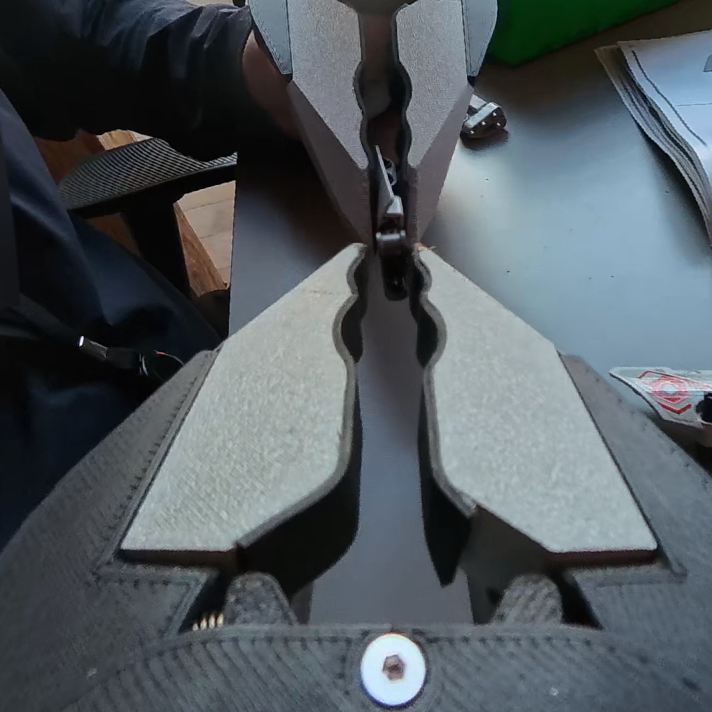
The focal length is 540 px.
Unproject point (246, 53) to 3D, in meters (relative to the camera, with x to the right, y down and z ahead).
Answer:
(-0.059, -0.166, 0.279)

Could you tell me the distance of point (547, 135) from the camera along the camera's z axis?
0.934ft

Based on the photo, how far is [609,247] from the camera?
0.227m

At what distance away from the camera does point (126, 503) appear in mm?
74

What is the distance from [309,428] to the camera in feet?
0.271

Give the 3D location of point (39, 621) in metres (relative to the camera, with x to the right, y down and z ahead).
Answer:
(-0.033, 0.027, 0.063)

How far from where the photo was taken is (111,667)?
5.9cm

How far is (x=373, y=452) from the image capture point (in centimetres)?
19.7

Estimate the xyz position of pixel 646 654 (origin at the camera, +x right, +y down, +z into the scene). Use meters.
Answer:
(0.028, 0.028, 0.053)

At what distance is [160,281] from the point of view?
1.291ft

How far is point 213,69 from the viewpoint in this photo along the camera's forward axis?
1.008 feet

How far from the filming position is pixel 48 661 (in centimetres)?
6.0
